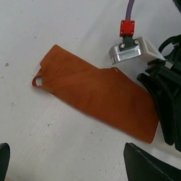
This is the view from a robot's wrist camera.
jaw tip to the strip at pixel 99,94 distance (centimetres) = 21.7
